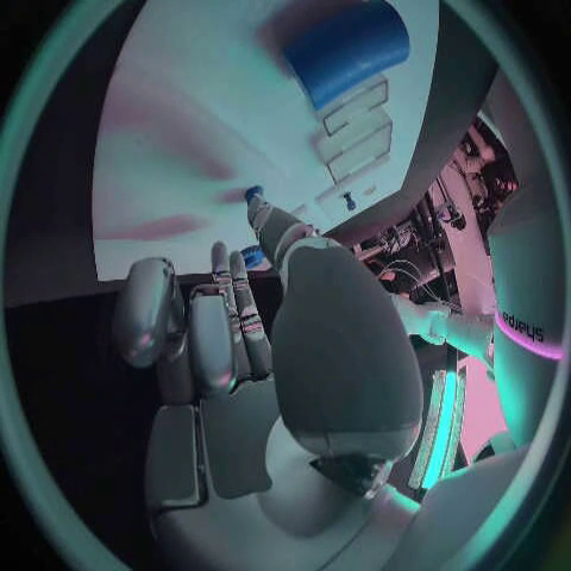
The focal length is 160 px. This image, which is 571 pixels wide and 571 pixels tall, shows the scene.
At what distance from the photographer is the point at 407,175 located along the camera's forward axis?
0.22 m

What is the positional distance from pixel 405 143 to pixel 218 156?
0.724ft

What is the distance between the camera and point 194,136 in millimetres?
76

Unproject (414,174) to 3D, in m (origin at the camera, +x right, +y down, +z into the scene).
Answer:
(0.262, -0.175, 0.223)

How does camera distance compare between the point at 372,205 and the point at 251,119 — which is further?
the point at 372,205

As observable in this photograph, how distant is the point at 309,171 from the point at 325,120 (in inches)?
2.51

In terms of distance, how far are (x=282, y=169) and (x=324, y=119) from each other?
0.186 ft

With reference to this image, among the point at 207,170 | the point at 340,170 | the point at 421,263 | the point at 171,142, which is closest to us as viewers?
the point at 171,142

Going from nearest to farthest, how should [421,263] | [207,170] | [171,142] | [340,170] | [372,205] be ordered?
[171,142] < [207,170] < [340,170] < [372,205] < [421,263]

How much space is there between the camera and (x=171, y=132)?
0.07 metres

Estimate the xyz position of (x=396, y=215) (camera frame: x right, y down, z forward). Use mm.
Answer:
(411, -198, 469)

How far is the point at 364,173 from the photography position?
0.17 meters

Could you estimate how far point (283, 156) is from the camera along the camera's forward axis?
12.4 centimetres

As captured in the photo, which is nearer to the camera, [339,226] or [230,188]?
[230,188]

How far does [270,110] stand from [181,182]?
78 mm

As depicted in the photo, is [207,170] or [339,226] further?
[339,226]

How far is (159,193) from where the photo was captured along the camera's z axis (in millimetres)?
96

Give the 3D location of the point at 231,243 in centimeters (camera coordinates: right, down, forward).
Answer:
(-7.6, -4.9, 23.0)

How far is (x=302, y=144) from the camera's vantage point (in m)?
0.12

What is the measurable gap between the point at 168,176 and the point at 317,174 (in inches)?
5.76

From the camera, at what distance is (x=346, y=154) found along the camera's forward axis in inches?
4.74

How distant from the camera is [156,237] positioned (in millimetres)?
134

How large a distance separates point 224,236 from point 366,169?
20.0cm
